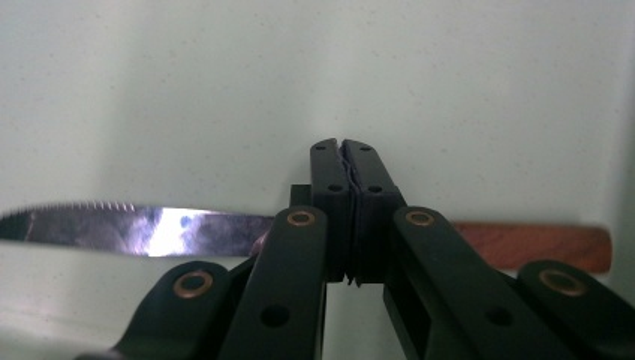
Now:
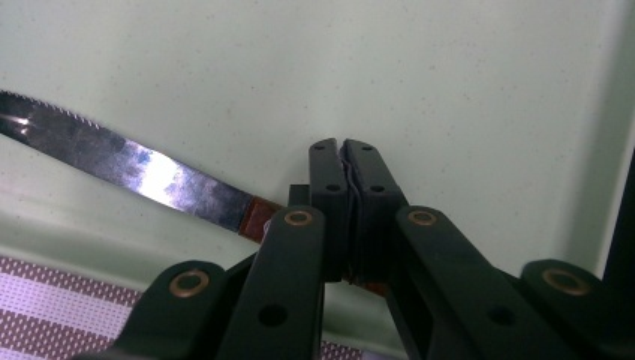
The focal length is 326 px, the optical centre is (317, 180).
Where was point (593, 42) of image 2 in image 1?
[609, 108]
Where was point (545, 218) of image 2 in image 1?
hidden
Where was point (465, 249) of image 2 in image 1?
on the gripper
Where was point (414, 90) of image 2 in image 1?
[425, 176]
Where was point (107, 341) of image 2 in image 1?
out of view
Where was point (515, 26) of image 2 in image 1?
[526, 99]
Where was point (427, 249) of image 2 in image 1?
on the gripper
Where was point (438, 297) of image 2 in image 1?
on the gripper
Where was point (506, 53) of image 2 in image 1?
[518, 128]
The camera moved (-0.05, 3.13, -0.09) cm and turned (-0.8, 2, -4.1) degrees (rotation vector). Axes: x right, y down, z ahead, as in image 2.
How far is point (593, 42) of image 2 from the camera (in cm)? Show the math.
Match in image 1: (609, 108)
Lens distortion: small
Without the rotation = (609, 108) rotated by (0.8, -2, 4.1) degrees = (594, 126)
Shift in y = 126 − 42 = 84 px
Pixels from centre = 126 − 180 = -54 px
Depth = (focal length × move down − pixels from centre × move ahead) ÷ shift = (326 × 3.13 − (-54) × (-0.09)) ÷ 84 = (1020.38 − 4.86) ÷ 84 = 1015.52 ÷ 84 = 12.1 cm
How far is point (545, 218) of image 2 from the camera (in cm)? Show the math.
Match in image 1: hidden, so can't triangulate
Depth ≈ 11.6 cm
